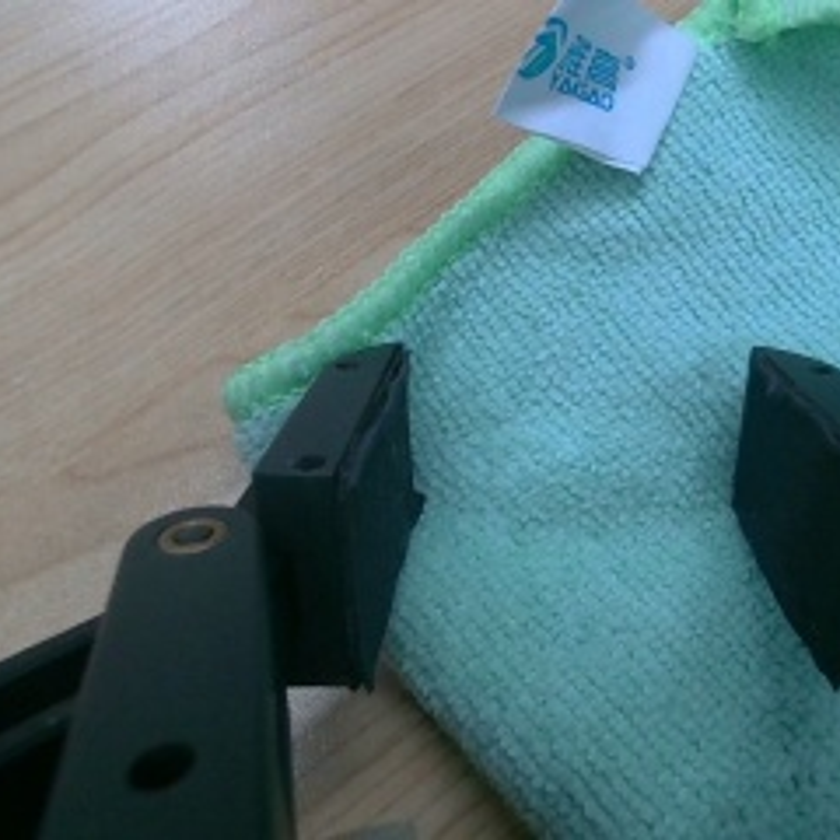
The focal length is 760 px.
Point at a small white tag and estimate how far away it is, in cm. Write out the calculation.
Position in the image: (596, 78)
Edge pixels: (534, 46), (672, 105)
Span in the image = √((672 − 534)² + (105 − 46)²) = 150 px
True span ≈ 2.3 cm
Distance = focal length × true span / span in the image = 760 × 2.3 / 150 = 11.7 cm
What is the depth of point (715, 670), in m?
0.09
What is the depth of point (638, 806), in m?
0.09
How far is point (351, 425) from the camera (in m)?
0.08
